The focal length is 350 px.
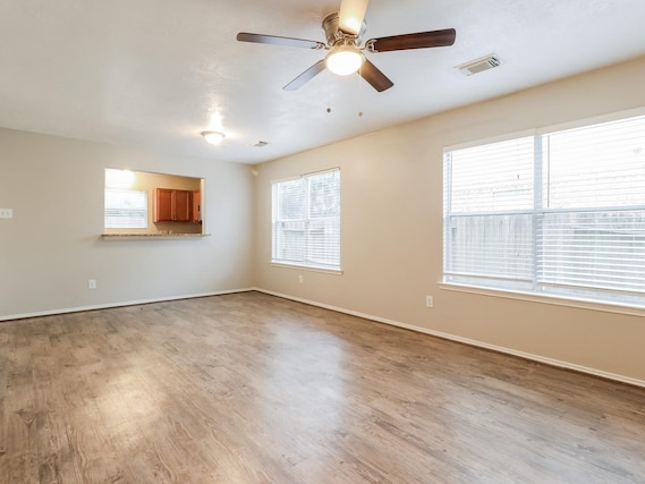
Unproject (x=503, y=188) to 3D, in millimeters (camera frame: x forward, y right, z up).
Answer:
(3343, 1742, 512)

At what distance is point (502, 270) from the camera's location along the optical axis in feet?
11.0

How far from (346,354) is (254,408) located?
3.99 ft

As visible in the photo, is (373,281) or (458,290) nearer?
(458,290)

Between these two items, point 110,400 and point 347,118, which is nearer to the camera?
point 110,400

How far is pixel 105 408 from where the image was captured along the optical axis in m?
2.29

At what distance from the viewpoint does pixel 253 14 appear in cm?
211

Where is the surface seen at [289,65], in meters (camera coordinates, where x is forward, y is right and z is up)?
(2.73, -0.26, 1.38)

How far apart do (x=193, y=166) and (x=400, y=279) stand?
4020 millimetres

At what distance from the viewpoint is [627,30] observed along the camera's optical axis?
2210 millimetres

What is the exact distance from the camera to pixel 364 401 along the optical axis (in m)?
2.37

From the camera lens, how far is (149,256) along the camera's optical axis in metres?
5.63

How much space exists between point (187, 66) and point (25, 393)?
2.67 metres

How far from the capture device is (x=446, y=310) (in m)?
3.76

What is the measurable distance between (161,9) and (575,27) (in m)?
2.55

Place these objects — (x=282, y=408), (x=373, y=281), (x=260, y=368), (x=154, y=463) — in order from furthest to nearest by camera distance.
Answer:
(x=373, y=281) > (x=260, y=368) > (x=282, y=408) > (x=154, y=463)

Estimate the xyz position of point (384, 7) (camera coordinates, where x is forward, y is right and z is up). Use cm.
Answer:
(202, 36, 136)

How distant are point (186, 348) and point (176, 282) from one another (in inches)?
106

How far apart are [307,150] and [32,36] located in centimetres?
360

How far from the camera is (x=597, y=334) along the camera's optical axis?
9.06ft

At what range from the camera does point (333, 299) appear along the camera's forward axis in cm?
516

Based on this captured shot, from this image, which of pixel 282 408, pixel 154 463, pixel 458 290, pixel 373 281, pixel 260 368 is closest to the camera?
pixel 154 463

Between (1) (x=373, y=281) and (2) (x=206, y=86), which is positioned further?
(1) (x=373, y=281)
